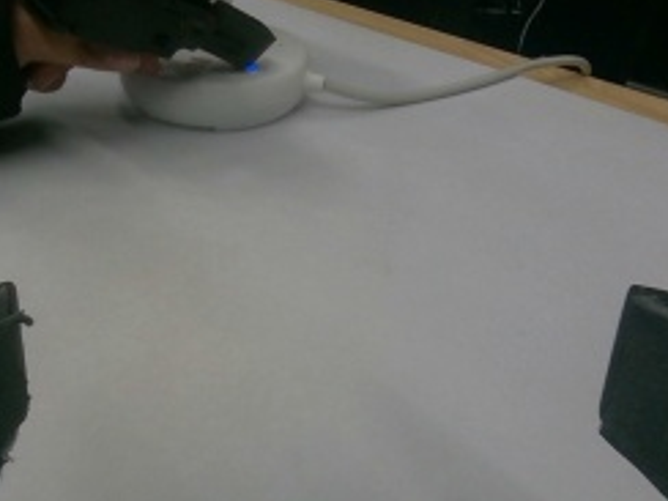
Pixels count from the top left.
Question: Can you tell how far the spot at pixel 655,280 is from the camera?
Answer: Around 276 millimetres.

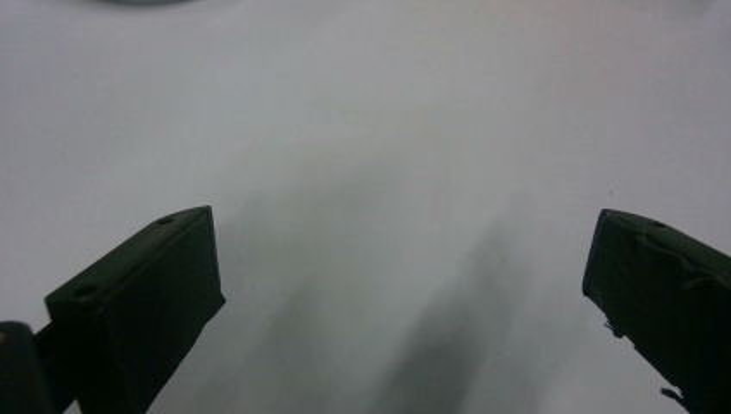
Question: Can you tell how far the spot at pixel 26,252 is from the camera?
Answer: Around 125 millimetres.

